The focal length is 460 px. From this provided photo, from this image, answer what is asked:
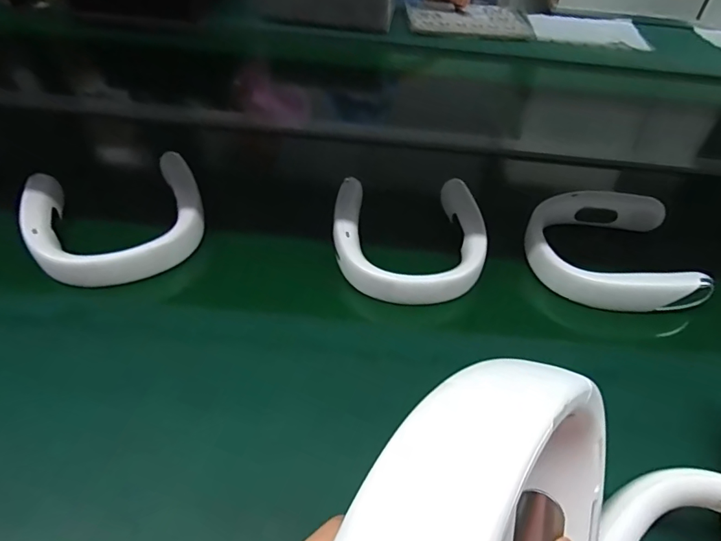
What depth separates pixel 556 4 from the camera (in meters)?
1.380

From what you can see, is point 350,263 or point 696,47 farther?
point 696,47

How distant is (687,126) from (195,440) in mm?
1845

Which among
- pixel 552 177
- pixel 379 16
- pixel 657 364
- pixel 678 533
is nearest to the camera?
pixel 678 533

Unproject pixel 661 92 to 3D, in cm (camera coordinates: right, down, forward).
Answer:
(106.5, -62.9, 158.7)

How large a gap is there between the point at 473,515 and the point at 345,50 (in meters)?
1.288

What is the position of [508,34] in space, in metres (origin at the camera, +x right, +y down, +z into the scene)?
(0.397, -0.630, 1.226)

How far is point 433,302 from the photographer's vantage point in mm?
546

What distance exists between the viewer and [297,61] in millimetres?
1278

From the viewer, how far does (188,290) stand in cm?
57.0

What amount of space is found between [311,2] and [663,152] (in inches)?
52.55

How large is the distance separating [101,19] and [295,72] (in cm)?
48.3

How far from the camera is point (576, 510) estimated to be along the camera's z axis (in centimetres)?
22.4

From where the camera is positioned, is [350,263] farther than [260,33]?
No

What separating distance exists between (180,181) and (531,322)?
466 mm

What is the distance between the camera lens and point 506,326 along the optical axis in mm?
525

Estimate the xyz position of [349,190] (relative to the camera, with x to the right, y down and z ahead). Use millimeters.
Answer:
(-14, -106, 622)

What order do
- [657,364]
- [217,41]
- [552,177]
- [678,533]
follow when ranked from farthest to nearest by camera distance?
[552,177]
[217,41]
[657,364]
[678,533]

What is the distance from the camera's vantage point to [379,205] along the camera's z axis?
6.220 feet

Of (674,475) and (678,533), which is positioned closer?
(674,475)

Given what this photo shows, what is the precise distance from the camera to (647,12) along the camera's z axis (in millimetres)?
1335

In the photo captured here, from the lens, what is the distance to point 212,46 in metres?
1.373

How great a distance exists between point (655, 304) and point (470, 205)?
249 mm
